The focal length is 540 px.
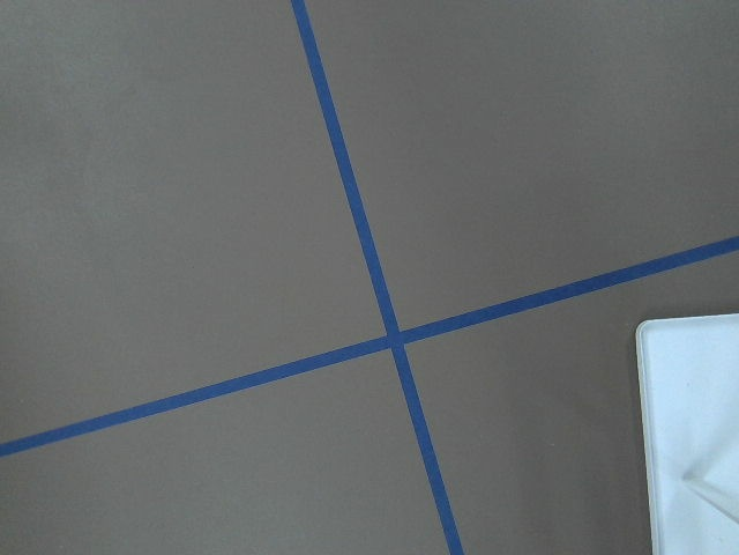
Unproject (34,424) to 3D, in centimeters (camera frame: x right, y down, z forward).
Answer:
(-27.3, 11.7, 43.5)

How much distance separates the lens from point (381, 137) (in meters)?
0.412

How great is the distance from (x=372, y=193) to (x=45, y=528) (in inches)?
14.90

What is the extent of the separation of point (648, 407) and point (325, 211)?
28.0cm

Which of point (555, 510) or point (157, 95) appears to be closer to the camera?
point (555, 510)

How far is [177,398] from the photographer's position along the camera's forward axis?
0.425 meters

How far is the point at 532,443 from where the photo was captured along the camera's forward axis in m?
0.401

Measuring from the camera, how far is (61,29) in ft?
1.427

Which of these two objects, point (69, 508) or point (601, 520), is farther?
point (69, 508)

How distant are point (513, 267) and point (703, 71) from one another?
0.199 metres

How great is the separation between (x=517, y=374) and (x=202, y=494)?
0.861 ft

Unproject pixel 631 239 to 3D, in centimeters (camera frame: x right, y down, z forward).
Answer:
(19.2, -3.0, 39.5)

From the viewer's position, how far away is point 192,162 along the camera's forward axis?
1.393ft

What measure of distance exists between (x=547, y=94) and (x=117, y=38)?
34.2cm

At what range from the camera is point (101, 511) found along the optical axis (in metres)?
0.430

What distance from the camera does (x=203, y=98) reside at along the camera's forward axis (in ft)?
1.392

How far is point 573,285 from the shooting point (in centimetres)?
39.9

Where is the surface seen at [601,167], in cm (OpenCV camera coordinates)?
(17.1, -8.4, 39.7)

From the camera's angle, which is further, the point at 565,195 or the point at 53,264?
the point at 53,264

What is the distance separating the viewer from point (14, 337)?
43.7cm

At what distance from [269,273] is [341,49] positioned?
0.597ft
